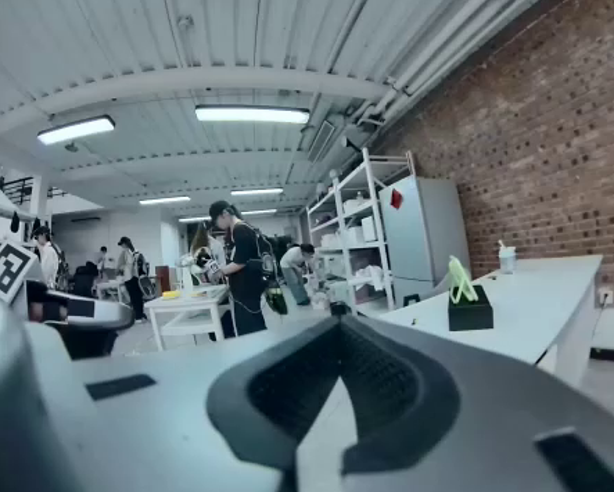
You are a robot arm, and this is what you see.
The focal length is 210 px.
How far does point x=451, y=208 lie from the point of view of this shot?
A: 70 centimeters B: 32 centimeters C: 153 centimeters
C
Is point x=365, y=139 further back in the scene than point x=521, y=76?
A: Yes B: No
A
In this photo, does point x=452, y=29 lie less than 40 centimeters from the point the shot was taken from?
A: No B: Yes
A
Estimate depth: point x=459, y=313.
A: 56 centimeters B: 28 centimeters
A
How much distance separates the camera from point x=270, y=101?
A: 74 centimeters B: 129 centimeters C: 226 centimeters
C
